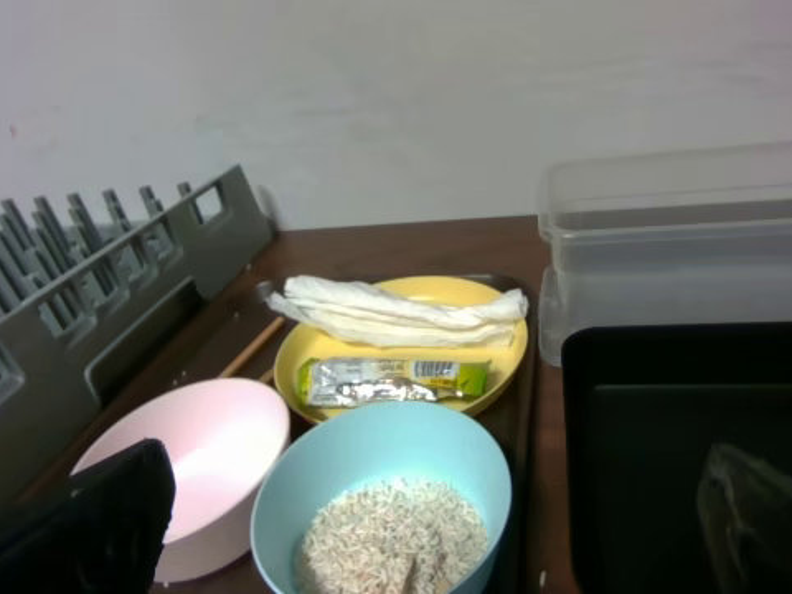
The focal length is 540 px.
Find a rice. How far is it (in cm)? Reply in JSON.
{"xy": [395, 538], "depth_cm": 25.7}
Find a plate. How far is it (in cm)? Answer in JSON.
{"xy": [307, 345], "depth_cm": 42.7}
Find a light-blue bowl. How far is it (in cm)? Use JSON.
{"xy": [413, 439], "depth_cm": 30.1}
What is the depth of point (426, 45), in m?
0.537
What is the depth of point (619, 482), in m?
0.287
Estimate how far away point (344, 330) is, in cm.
41.8
